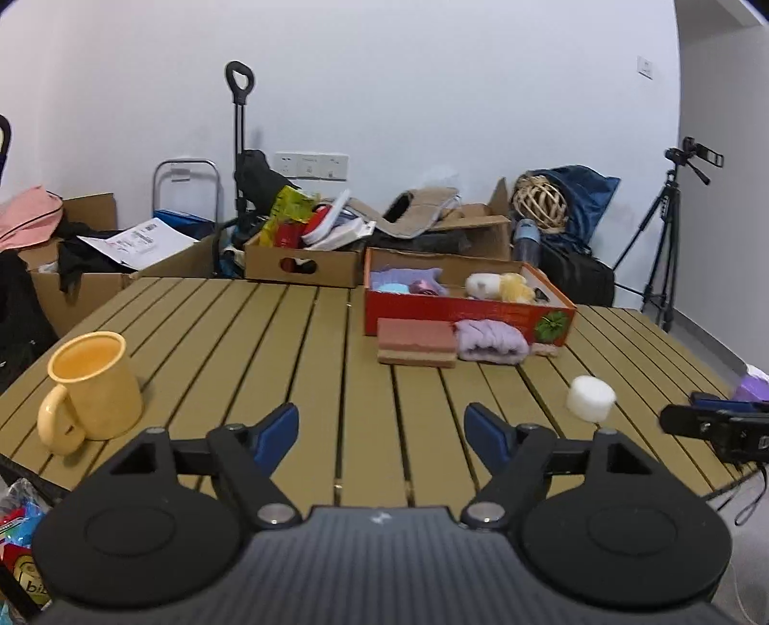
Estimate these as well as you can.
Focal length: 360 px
Could you tell me how far apart the pink cloth at (487, 341) and the wicker ball at (538, 200) really are?
The distance is about 809 millimeters.

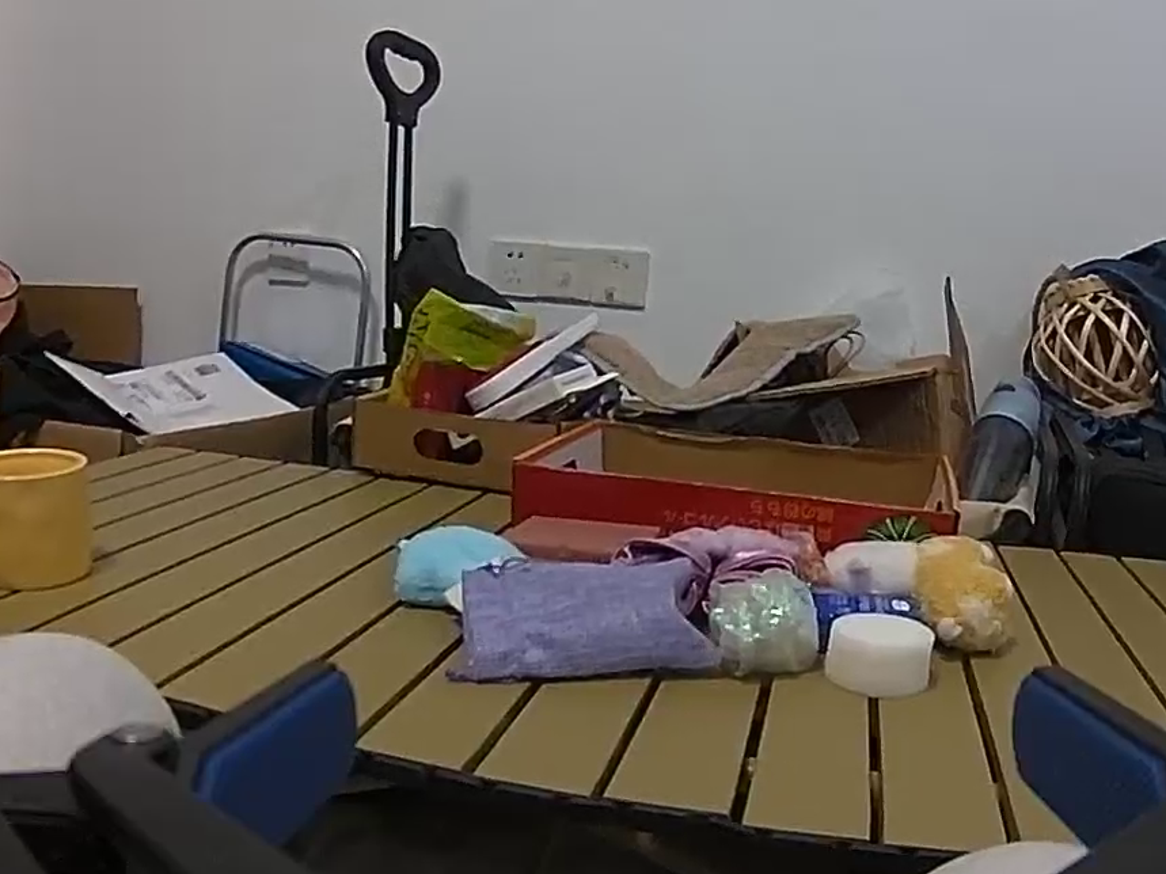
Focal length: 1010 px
Could you tell me how far apart the purple cloth pouch at (536, 622) and the white round sponge at (876, 653) really are?
The distance is about 185 millimeters.

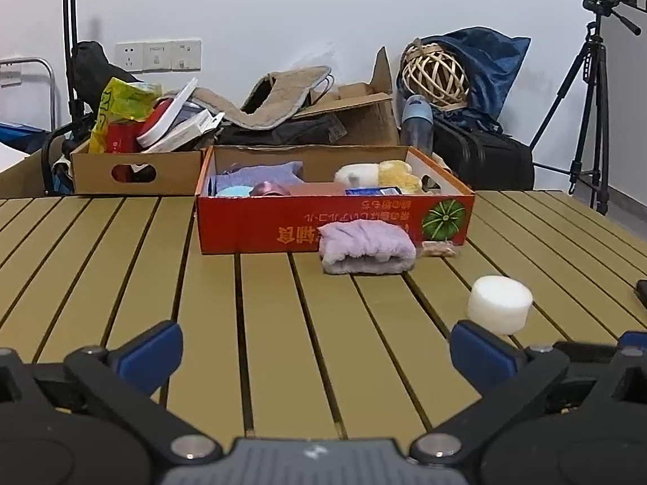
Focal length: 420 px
Could you tell me how far apart the tripod at (590, 59) and the wicker ball at (431, 72) really are?
The distance is about 506 millimeters.

